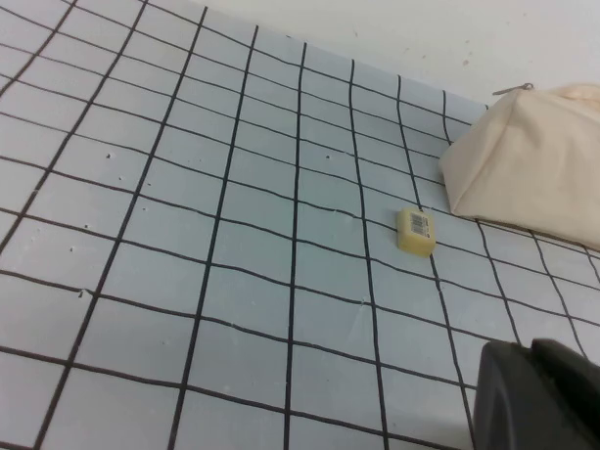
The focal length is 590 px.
**Question:** Where in the image do you see the eraser, and how far from the camera (in m)?
**Answer:** (x=415, y=232), 0.395 m

